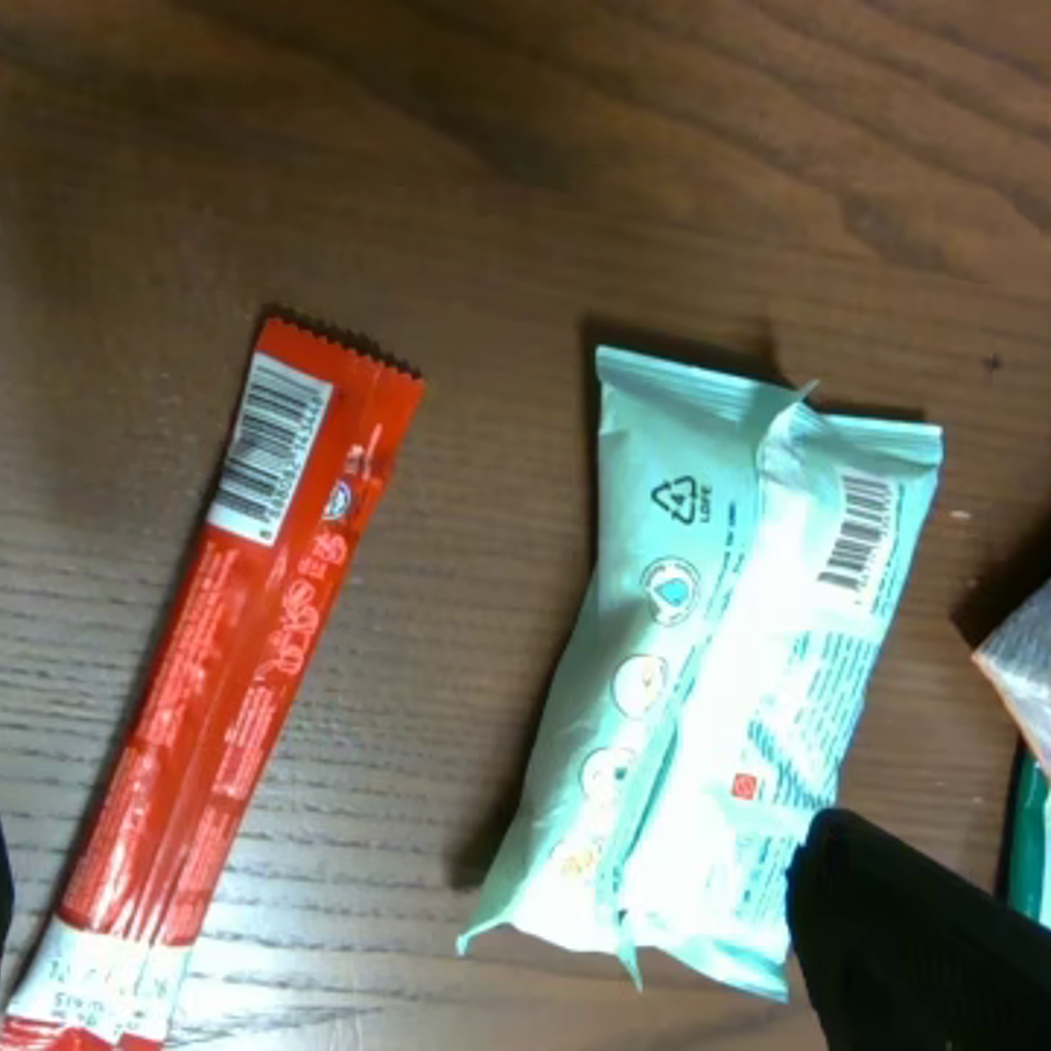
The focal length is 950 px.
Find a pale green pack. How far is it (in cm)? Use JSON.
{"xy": [766, 497], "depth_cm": 18.2}
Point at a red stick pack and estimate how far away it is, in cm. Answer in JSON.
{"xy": [331, 398], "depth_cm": 18.0}
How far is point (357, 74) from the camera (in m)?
0.176
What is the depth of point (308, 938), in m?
0.206
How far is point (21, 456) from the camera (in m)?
0.176
